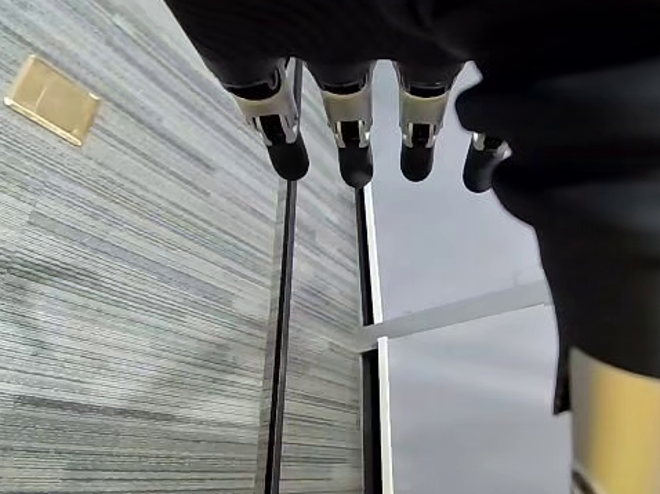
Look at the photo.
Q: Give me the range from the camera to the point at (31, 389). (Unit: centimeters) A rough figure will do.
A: 50 centimeters
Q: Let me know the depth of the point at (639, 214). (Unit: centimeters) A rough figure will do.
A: 5 centimeters
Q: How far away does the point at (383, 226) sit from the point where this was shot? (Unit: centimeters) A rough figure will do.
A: 125 centimeters
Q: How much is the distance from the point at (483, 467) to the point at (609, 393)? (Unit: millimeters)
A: 857 millimeters
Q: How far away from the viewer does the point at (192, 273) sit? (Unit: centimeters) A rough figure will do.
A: 73 centimeters
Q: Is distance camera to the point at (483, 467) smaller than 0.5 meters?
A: No
